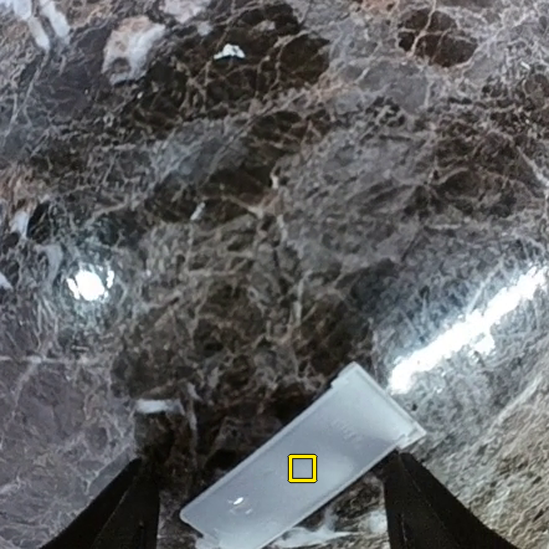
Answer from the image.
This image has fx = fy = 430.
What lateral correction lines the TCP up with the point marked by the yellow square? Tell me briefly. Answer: 0.3 inches to the right, more or less.
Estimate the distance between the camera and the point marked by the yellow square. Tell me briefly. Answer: Around 3.7 inches.
